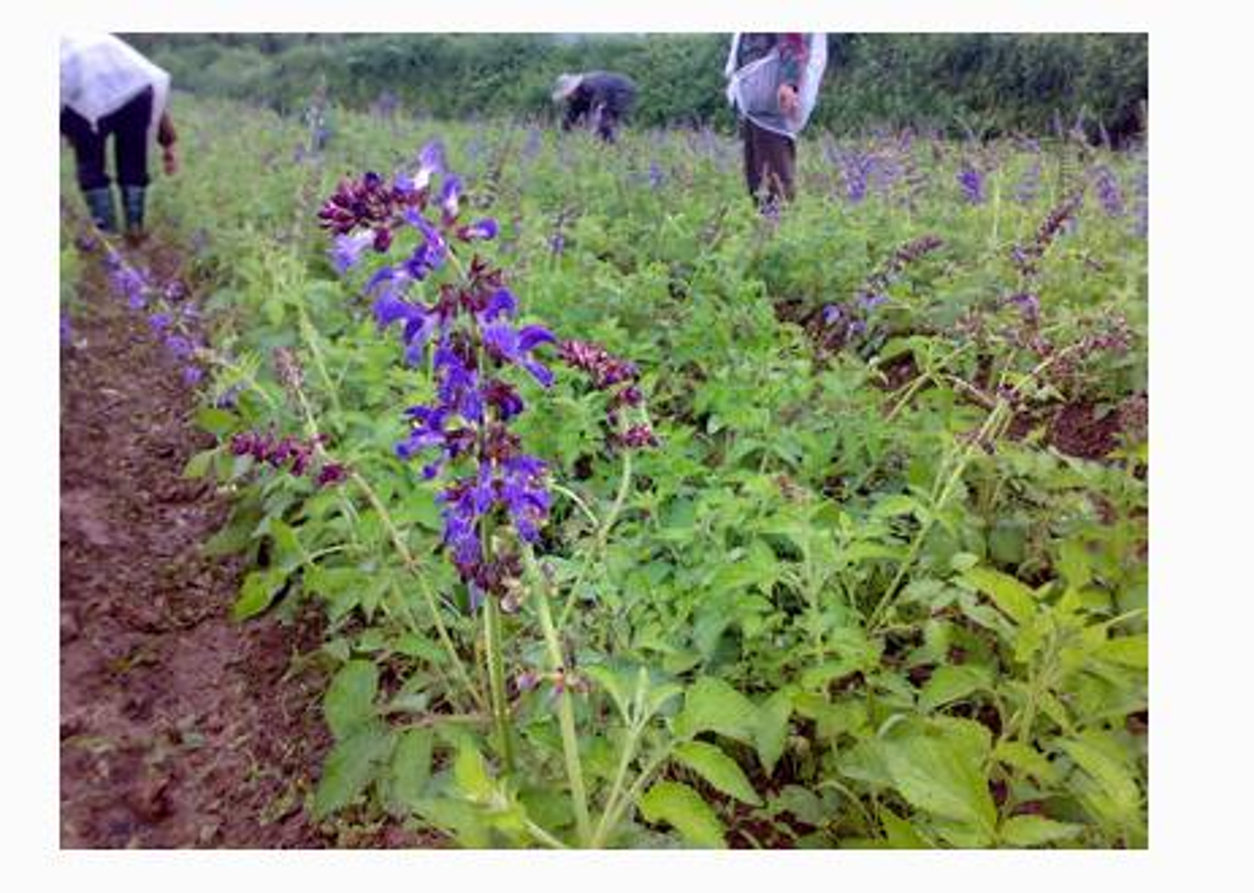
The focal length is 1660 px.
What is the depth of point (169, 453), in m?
1.024
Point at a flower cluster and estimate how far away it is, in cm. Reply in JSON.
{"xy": [461, 366], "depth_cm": 70.6}
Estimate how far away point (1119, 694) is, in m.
0.755
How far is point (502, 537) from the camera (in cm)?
73.9
